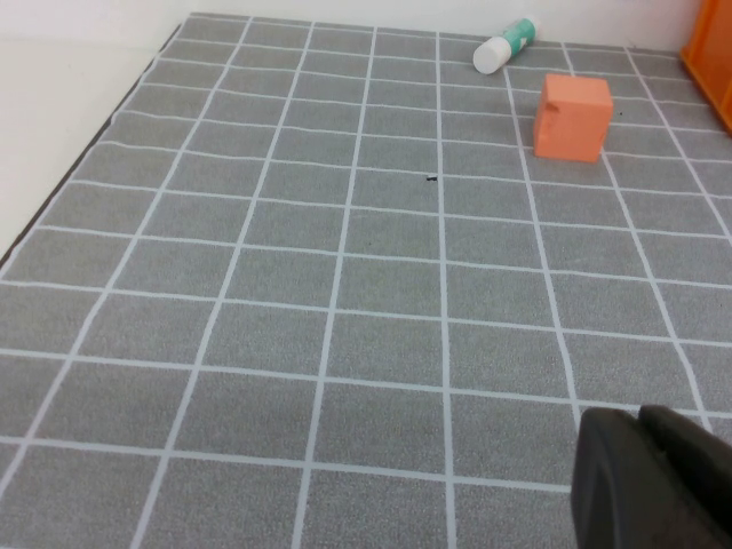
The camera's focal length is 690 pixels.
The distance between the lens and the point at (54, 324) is 11.5 inches.
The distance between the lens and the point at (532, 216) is 14.7 inches.
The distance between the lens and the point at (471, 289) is 12.6 inches.
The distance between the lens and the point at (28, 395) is 10.3 inches.
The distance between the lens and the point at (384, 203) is 14.8 inches.
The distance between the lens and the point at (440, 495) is 9.3 inches.
